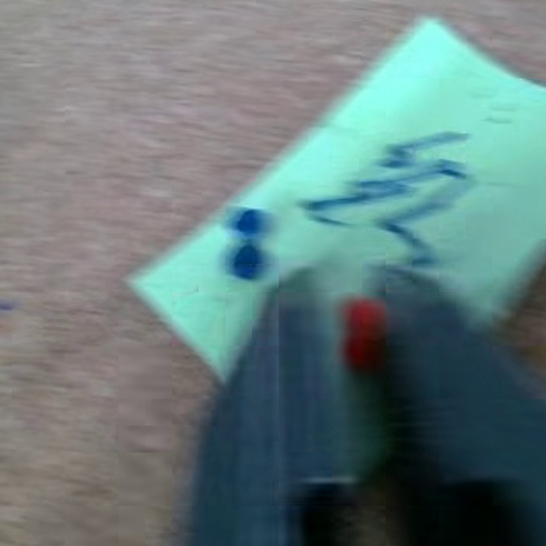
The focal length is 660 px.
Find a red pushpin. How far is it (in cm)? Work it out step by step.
Position in the image: (364, 334)
Edges: (364, 299), (364, 373)
Size in pixels = 373 - 299 = 74 px
True size ≈ 1.0 cm
Depth = focal length × true size / size in pixels = 660 × 1.0 / 74 = 8.9 cm
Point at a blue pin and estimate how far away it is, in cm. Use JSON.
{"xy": [247, 244], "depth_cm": 11.6}
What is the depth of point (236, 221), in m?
0.120
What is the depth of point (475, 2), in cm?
13.8
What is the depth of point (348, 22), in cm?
14.3
